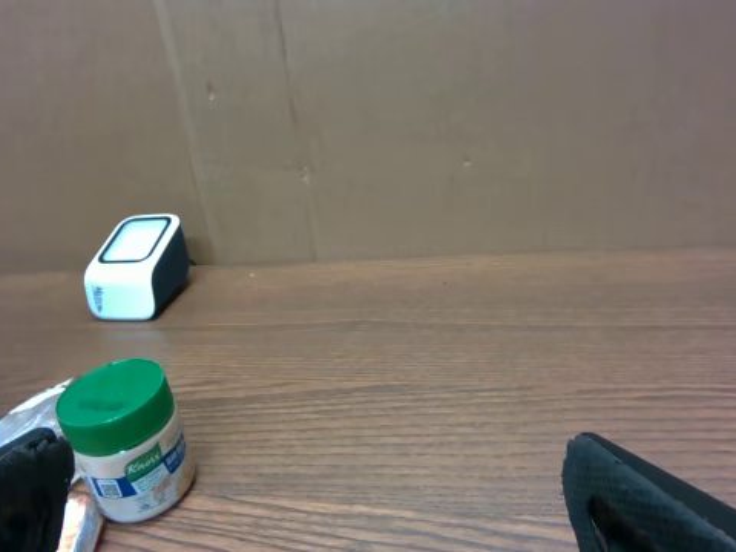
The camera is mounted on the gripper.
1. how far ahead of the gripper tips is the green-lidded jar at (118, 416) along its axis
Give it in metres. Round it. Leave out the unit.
0.15
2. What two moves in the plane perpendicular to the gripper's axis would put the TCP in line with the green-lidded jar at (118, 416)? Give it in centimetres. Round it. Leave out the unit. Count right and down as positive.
(-12, 12)
